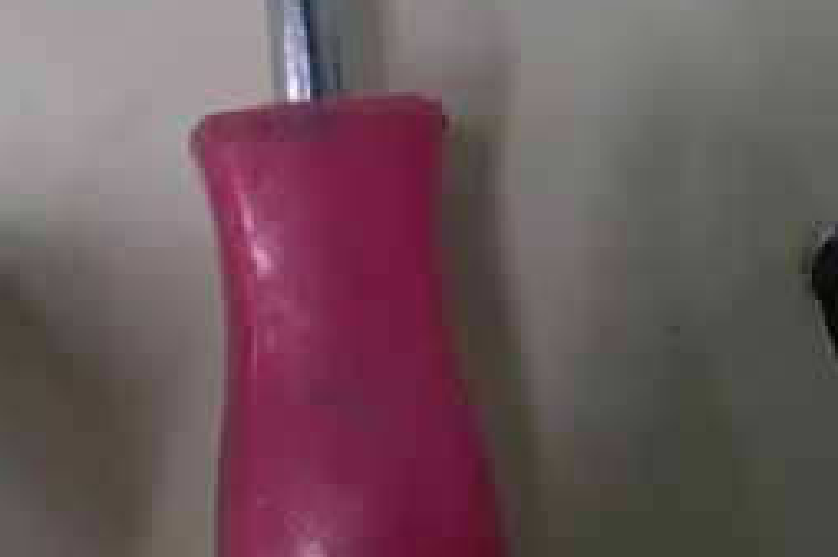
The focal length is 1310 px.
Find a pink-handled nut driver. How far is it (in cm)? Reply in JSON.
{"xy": [357, 532], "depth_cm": 8.4}
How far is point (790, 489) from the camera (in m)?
0.097
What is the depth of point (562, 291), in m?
0.098
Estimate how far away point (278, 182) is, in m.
0.090
